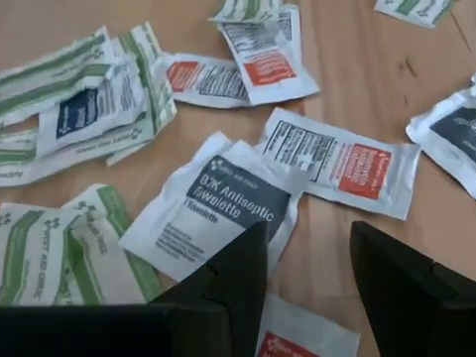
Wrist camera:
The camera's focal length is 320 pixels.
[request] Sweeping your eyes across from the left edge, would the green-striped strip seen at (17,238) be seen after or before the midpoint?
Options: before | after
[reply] before
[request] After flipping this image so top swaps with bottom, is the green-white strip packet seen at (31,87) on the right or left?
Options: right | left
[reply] left
